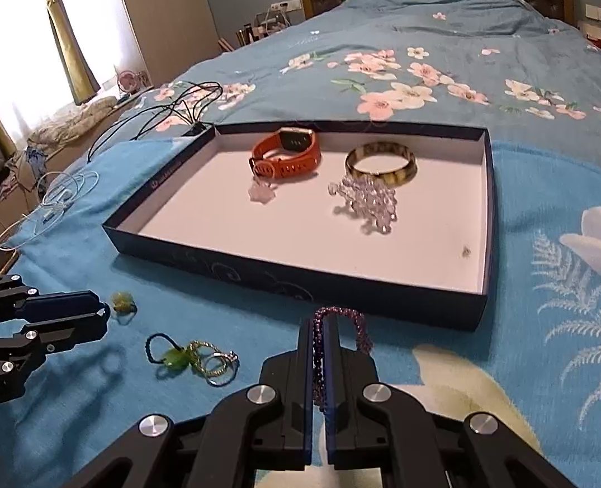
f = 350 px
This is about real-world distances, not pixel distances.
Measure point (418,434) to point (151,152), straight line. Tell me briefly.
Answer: Around 485 mm, point to point.
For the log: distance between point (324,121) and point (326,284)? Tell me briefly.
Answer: ~200 mm
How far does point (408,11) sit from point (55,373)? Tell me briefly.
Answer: Straight line: 1851 mm.
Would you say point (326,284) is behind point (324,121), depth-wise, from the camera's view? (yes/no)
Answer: No
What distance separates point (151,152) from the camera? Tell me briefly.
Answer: Its depth is about 447 mm.
